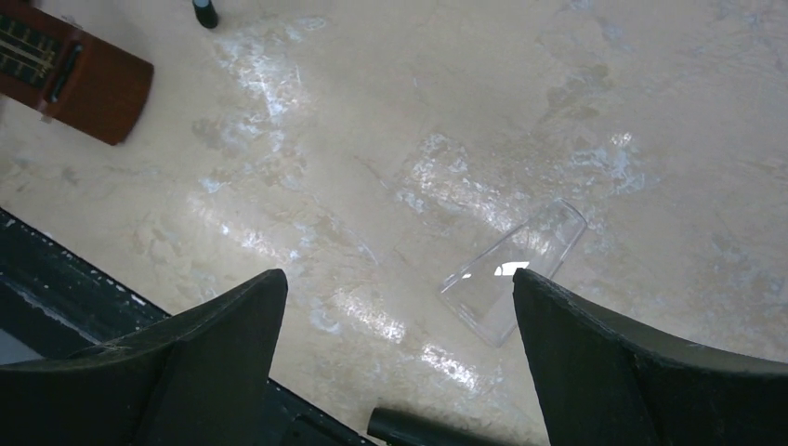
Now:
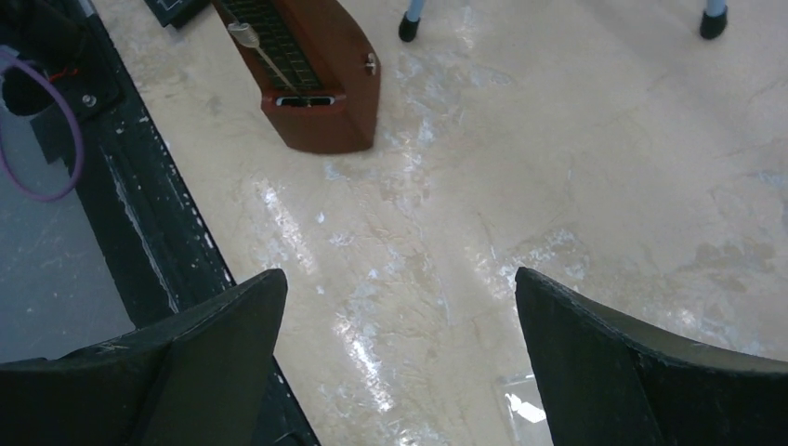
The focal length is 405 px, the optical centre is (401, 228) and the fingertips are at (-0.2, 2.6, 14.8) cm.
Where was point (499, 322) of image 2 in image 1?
[417, 240]
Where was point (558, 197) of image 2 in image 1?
[415, 108]
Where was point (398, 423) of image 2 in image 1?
[377, 363]
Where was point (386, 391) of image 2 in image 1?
[354, 344]
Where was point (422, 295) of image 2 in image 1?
[343, 250]
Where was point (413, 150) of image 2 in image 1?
[273, 129]
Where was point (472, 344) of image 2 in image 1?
[404, 269]
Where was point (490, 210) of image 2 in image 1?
[363, 149]
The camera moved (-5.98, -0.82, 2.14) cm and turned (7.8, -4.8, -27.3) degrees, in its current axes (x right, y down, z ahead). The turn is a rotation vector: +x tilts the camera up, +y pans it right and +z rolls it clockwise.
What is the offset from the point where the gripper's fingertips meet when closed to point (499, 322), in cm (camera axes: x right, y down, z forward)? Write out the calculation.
Same point in image 1: (417, 240)
Lens distortion: small
With the camera's turn undone = (417, 240) rotated by (-7.8, 4.8, 27.3) degrees = (430, 308)
Shift in x = 430 − 499 = -69 px
Pixels from centre = 430 − 401 = 29 px
Depth = (focal length × move right − pixels from centre × move ahead) ÷ shift = (405 × (-5.98) − 29 × 2.14) ÷ (-69) = (-2421.9 − 62.06) ÷ (-69) = -2483.96 ÷ (-69) = 36.0 cm
Right of the camera = (x − centre x) × depth ÷ focal length = (499 − 401) × 36.0 ÷ 405 = 8.7 cm
Down from the camera = (y − centre y) × depth ÷ focal length = (322 − 228) × 36.0 ÷ 405 = 8.4 cm
From the fingertips = (right, down, depth) − fingertips = (8.7, 8.4, 36.0) − (-0.2, 2.6, 14.8) = (8.9, 5.8, 21.2) cm
Between the fingers? no
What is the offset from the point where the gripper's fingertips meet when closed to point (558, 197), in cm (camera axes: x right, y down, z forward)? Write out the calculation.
Same point in image 1: (415, 108)
Lens distortion: small
With the camera's turn undone = (415, 108) rotated by (-7.8, 4.8, 27.3) degrees = (487, 190)
Shift in x = 487 − 558 = -71 px
Pixels from centre = 487 − 401 = 86 px
Depth = (focal length × move right − pixels from centre × move ahead) ÷ shift = (405 × (-5.98) − 86 × 2.14) ÷ (-71) = (-2421.9 − 184.04) ÷ (-71) = -2605.94 ÷ (-71) = 36.7 cm
Right of the camera = (x − centre x) × depth ÷ focal length = (558 − 401) × 36.7 ÷ 405 = 14.2 cm
Down from the camera = (y − centre y) × depth ÷ focal length = (197 − 228) × 36.7 ÷ 405 = -2.8 cm
From the fingertips = (right, down, depth) − fingertips = (14.2, -2.8, 36.7) − (-0.2, 2.6, 14.8) = (14.4, -5.4, 21.9) cm
Between the fingers? no
